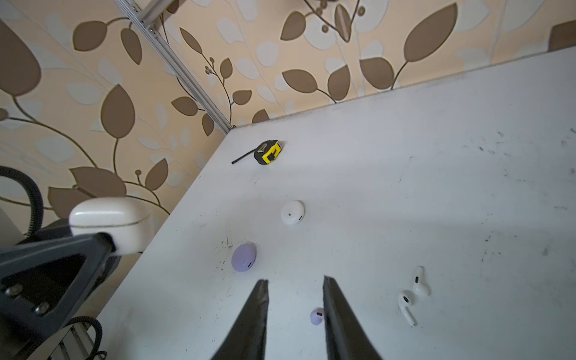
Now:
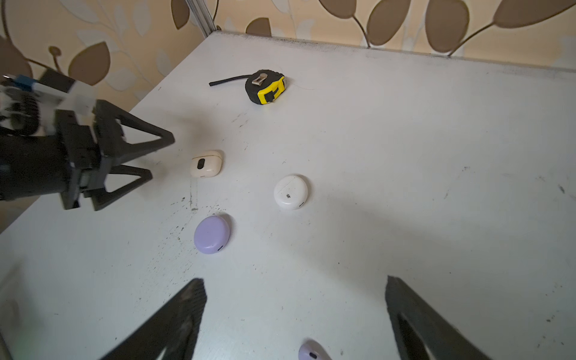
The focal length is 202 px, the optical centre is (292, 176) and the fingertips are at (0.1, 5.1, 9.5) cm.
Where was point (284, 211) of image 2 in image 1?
[290, 226]
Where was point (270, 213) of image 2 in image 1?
[280, 231]
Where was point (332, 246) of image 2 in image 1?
[325, 239]
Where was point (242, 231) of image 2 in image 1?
[263, 249]
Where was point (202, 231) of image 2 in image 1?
[236, 257]
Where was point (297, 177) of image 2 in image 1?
[295, 201]
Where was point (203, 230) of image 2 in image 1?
[237, 255]
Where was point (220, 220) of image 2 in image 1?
[248, 245]
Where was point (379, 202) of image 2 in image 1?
[353, 199]
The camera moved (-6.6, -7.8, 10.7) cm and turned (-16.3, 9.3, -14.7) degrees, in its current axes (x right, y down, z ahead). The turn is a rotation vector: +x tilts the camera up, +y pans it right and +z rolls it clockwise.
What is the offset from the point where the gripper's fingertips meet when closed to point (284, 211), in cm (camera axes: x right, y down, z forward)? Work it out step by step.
Same point in image 1: (290, 226)
Lens distortion: small
Without the rotation = (290, 226) rotated by (16.3, -9.3, 14.7) degrees = (252, 162)
Disparity in y = 162 − 211 = -49 px
Pixels from centre = 162 − 176 = -14 px
Depth = (focal length × move down − pixels from centre × move ahead) / disparity = (202 × (-7.8) − (-14) × 10.7) / (-49) = (-1575.6 − (-149.8)) / (-49) = -1425.8 / (-49) = 29.1 cm
Right of the camera ≈ -1.1 cm
Down from the camera ≈ 4.7 cm
Offset = (right, down, depth) − fingertips = (-1.1, 4.7, 29.1) − (0.1, 5.1, 9.5) = (-1.2, -0.4, 19.6) cm
Between the fingers? no
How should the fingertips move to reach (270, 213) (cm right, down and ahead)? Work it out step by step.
Same point in image 1: (280, 231)
Lens distortion: small
Without the rotation = (280, 231) rotated by (16.3, -9.3, 14.7) degrees = (241, 164)
Disparity in y = 164 − 213 = -49 px
Pixels from centre = 164 − 176 = -12 px
Depth = (focal length × move down − pixels from centre × move ahead) / disparity = (202 × (-7.8) − (-12) × 10.7) / (-49) = (-1575.6 − (-128.4)) / (-49) = -1447.2 / (-49) = 29.5 cm
Right of the camera ≈ -3.2 cm
Down from the camera ≈ 5.0 cm
Offset = (right, down, depth) − fingertips = (-3.2, 5.0, 29.5) − (0.1, 5.1, 9.5) = (-3.3, -0.1, 20.0) cm
Between the fingers? no
